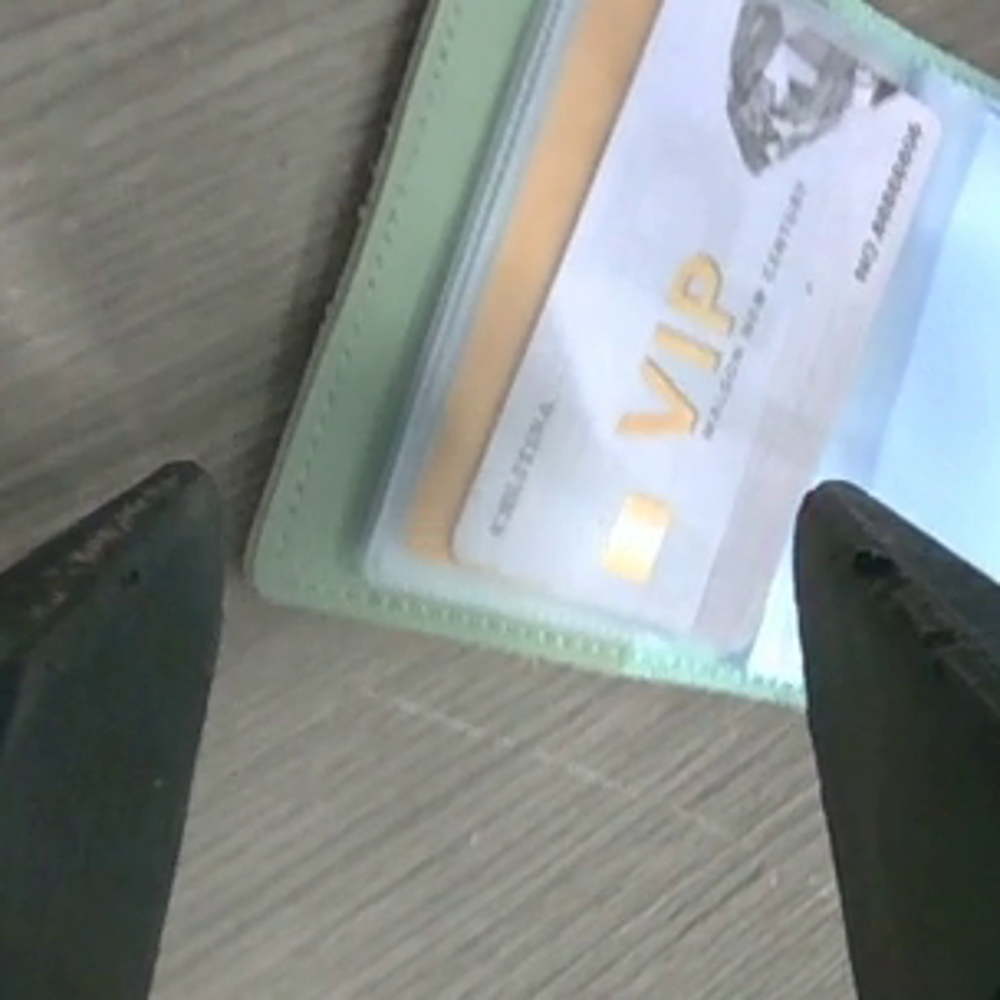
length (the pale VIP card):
8.6cm
